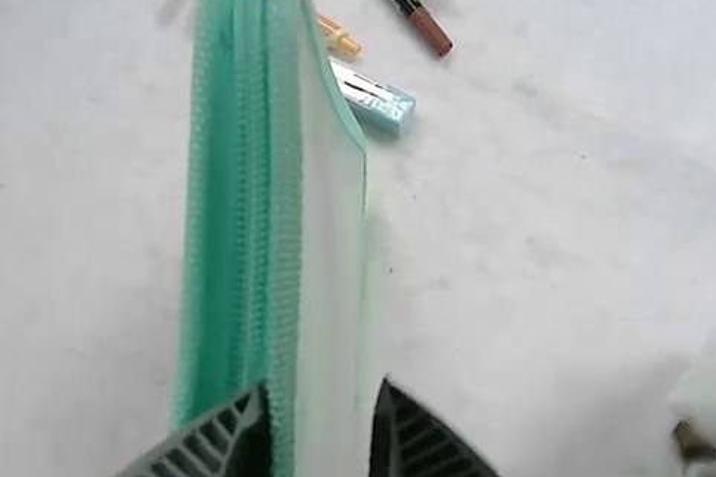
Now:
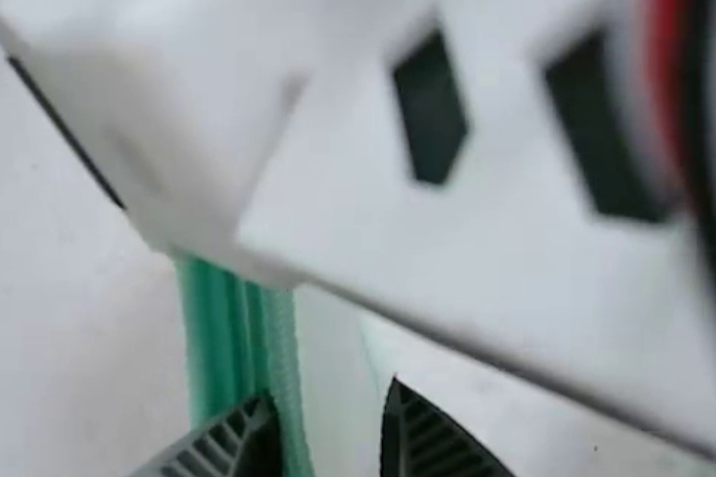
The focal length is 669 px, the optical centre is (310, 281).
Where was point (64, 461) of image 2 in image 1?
out of view
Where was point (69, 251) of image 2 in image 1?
[54, 283]
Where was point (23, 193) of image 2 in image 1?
[8, 230]
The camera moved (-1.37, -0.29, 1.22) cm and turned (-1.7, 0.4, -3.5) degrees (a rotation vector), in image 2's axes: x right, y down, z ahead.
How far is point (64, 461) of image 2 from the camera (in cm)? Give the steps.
Same point in image 1: out of view, so can't triangulate
Depth by eye ~ 32.8 cm
